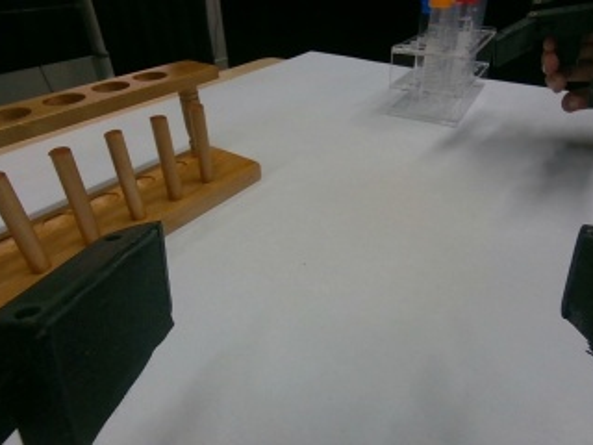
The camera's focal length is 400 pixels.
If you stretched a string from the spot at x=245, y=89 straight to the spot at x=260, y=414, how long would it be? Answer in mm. Best guess: 446 mm.
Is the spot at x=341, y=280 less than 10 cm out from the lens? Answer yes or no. no
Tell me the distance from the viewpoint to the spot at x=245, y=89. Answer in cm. Roughly 53.3 cm from the viewpoint.
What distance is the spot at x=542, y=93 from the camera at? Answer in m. It's roughly 0.495 m from the lens.
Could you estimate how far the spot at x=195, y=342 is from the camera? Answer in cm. Maybe 20.2 cm.
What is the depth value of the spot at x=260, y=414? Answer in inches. Roughly 6.7 in.
